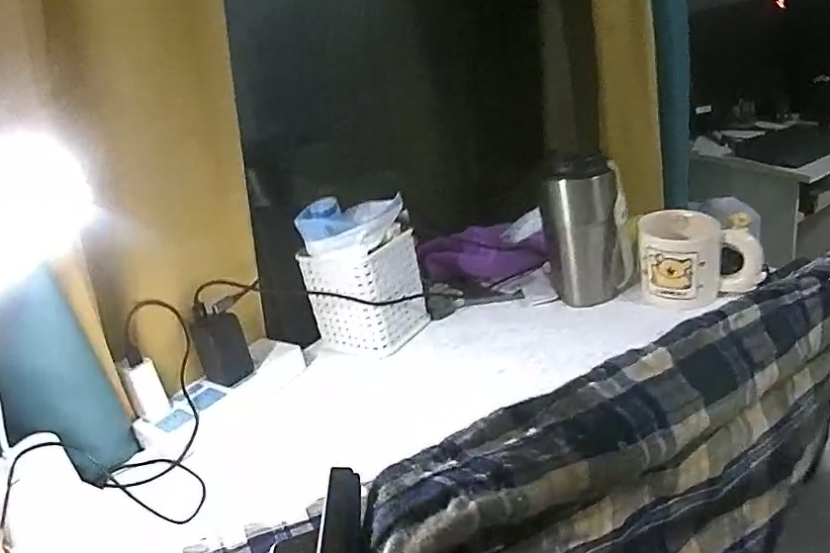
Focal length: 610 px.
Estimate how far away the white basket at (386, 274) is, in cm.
64.8
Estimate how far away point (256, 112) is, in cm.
61.9
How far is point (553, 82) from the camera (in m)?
0.873
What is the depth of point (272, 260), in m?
0.631
